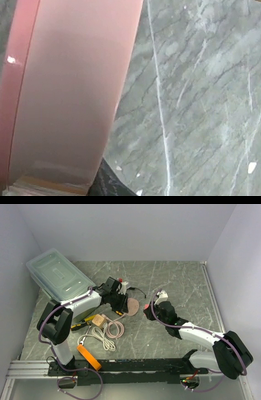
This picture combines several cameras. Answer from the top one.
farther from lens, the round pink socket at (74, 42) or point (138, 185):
Point (138, 185).
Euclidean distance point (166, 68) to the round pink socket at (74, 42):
16.7 cm.
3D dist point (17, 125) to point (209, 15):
19.0 cm.
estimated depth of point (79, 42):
8.6 cm.
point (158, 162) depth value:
26.9 cm.
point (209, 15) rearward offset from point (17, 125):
16.6 cm.
